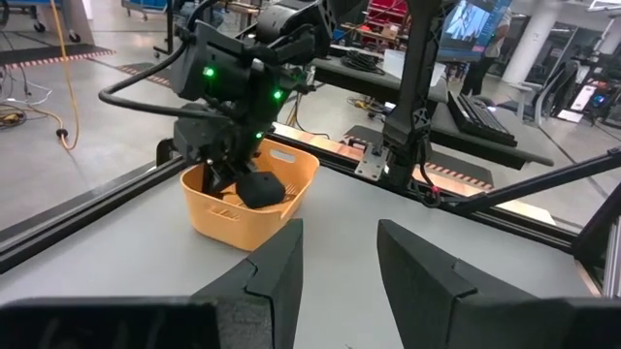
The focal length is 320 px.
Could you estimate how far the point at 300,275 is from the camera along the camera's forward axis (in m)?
0.09

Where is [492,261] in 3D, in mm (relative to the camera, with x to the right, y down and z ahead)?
(291, 137, 507)

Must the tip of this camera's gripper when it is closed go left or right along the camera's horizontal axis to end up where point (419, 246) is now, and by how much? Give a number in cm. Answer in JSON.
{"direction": "right", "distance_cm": 1.8}

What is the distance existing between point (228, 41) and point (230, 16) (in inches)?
216.43

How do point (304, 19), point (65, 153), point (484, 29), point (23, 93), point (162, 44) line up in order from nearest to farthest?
1. point (304, 19)
2. point (484, 29)
3. point (65, 153)
4. point (23, 93)
5. point (162, 44)

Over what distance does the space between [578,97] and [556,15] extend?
1.15 m

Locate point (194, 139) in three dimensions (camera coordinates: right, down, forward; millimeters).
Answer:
(-128, -41, 338)

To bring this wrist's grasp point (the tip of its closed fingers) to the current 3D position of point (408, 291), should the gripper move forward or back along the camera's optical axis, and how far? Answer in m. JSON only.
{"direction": "back", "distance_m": 0.030}

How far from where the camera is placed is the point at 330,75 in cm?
100.8

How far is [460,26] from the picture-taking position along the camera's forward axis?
3.282 feet

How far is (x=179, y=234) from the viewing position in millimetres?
424

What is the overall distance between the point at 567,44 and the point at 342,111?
3348 mm

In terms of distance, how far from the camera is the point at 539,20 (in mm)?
4289

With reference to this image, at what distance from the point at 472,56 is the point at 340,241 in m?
1.04

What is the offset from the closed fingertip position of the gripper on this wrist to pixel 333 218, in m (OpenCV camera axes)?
(0.023, 0.049, 0.412)

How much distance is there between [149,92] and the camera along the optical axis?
3.28 m

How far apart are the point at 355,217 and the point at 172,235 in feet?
0.94

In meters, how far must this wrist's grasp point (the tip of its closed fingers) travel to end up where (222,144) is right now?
0.28

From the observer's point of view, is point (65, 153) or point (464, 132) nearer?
point (464, 132)

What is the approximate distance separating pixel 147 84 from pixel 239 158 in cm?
366.5

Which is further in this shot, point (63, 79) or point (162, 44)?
point (162, 44)

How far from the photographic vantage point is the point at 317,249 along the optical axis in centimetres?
45.1

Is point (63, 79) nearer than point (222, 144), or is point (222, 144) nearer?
point (222, 144)

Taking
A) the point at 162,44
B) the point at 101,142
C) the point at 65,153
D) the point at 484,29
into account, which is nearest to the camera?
the point at 484,29

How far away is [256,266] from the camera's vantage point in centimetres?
7.0

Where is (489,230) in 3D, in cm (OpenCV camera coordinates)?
(33.0, 9.9, 58.4)

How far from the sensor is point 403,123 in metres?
0.56
